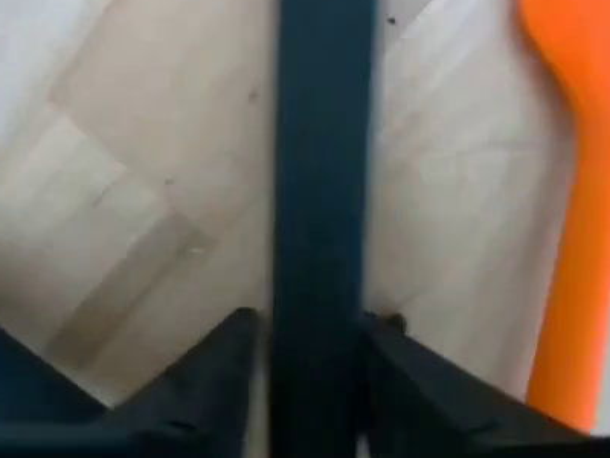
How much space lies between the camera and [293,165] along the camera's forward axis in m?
0.085

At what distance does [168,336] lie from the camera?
94 mm

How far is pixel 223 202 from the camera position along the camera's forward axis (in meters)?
0.088

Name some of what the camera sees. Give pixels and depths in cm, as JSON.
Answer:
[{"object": "black handle", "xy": [324, 194], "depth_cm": 8.6}]

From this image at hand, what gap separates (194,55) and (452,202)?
0.051 meters

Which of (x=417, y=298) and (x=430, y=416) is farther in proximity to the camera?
(x=417, y=298)

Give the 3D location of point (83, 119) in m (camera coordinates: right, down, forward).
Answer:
(-0.039, -0.019, 0.084)

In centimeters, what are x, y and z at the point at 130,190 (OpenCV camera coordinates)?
(-3.2, -0.7, 8.7)

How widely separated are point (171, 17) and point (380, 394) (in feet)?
0.238

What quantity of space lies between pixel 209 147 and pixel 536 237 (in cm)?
6.0

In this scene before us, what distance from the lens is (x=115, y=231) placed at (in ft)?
0.291

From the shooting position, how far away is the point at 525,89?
8.6 cm

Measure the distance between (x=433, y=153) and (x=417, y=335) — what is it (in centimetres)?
3.4

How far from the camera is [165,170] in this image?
87 mm

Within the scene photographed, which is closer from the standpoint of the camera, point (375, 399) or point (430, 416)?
point (430, 416)

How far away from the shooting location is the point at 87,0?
8.0 centimetres

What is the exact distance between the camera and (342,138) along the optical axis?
0.278ft
